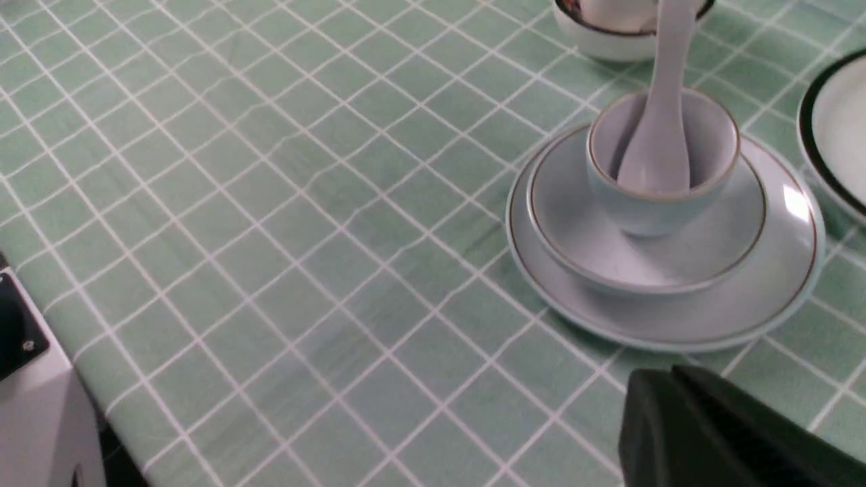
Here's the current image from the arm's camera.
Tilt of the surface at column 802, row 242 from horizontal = 14 degrees
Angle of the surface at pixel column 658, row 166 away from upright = 32 degrees
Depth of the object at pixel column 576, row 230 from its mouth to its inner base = 3.7 cm
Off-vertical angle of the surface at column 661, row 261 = 75 degrees
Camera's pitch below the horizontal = 57 degrees
